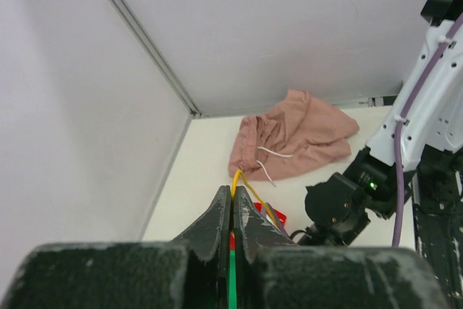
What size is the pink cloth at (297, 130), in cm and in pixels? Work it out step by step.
Physical size ≈ 35.2 cm
Opposite edges: (229, 159), (343, 112)
Apparent size = √((343 − 229)² + (159 − 112)²) = 123 px
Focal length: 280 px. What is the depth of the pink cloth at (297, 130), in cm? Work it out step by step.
Depth = focal length × physical size ÷ apparent size = 280 × 35.2 ÷ 123 = 80.1 cm
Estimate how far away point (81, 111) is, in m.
0.70
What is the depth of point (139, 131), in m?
0.87
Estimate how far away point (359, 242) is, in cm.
60.6
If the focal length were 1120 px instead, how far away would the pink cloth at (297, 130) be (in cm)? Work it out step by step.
Depth = focal length × physical size ÷ apparent size = 1120 × 35.2 ÷ 123 = 320.5 cm
